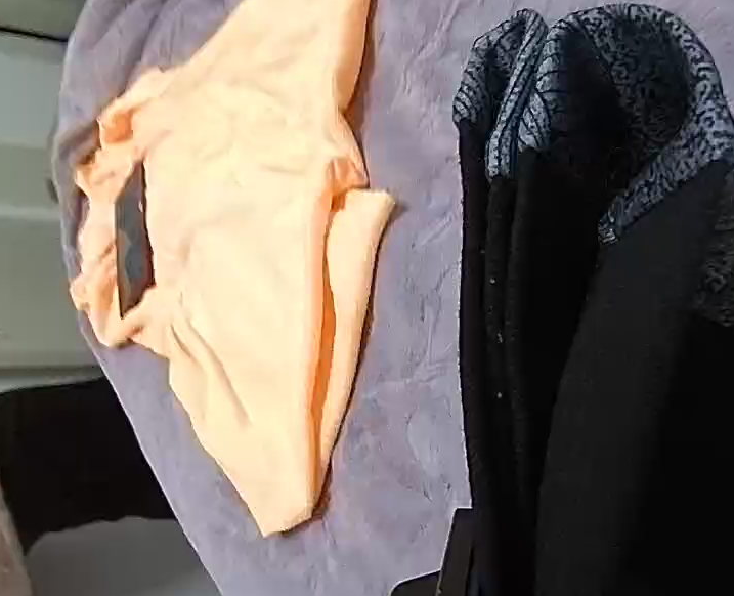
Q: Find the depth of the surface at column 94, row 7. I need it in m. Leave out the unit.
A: 0.629
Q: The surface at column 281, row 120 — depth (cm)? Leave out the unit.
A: 41.4
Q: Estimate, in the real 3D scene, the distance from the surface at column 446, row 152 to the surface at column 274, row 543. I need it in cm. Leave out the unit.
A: 28.4
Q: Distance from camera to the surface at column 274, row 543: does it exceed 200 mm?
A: yes
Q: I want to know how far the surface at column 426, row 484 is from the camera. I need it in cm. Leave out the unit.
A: 32.3
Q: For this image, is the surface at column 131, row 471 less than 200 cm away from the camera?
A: yes
